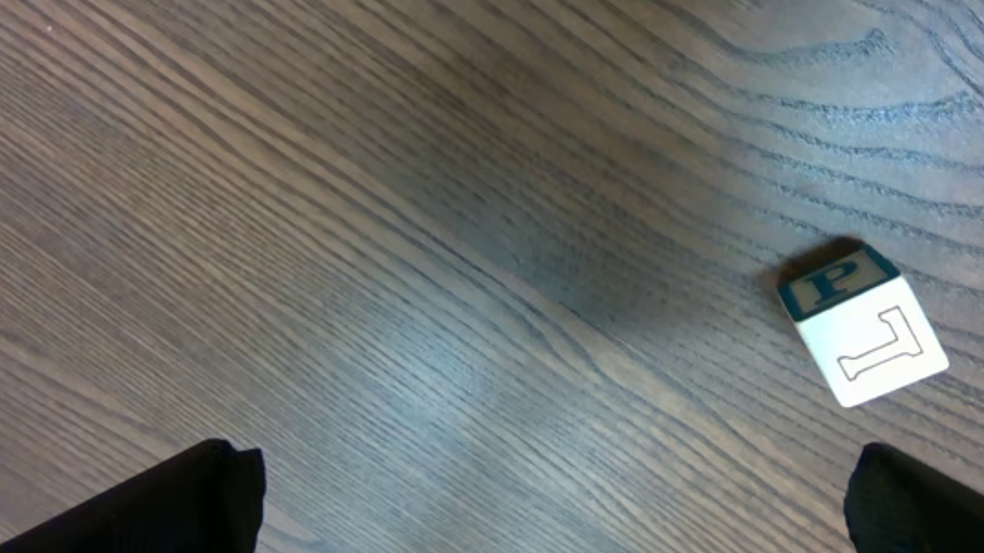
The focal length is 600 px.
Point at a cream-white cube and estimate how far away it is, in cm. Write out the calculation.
Location: (851, 303)
Edge pixels: (830, 263), (895, 388)
Size in the image = sqrt((895 - 830)^2 + (388 - 263)^2) = 141 px
Physical size: about 3.9 cm
Distance = focal length * physical size / size in the image = 600 * 3.9 / 141 = 16.6 cm
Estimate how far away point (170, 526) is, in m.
0.076
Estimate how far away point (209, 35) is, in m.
0.200
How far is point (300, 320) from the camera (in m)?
0.230
